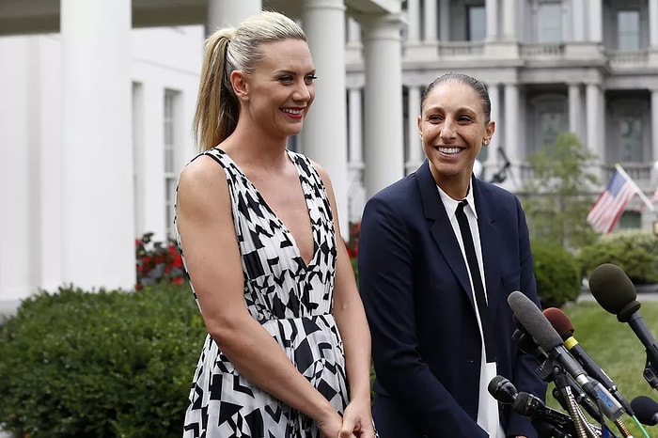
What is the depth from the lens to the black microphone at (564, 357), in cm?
273.6
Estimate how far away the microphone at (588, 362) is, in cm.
279.5
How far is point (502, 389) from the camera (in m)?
2.865
